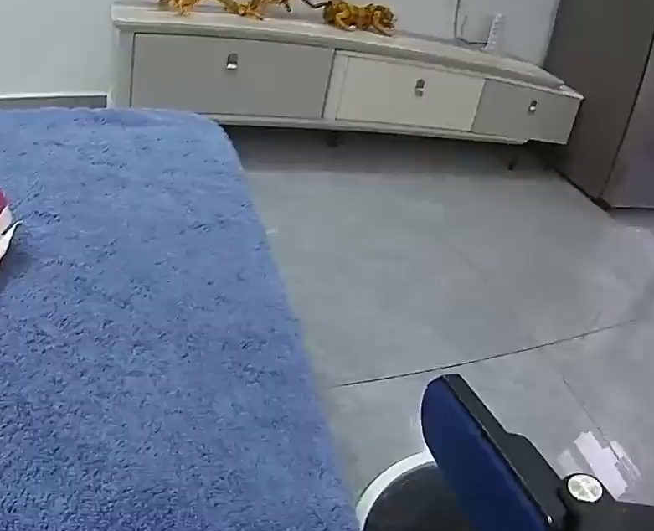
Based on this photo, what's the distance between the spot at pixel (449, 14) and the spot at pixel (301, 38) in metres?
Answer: My estimate is 0.77 meters.
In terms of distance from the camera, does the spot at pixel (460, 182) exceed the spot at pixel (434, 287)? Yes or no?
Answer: Yes
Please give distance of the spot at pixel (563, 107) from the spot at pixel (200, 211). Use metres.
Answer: The distance is about 1.95 meters.
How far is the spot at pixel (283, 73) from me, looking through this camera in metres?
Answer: It's about 1.40 meters away.
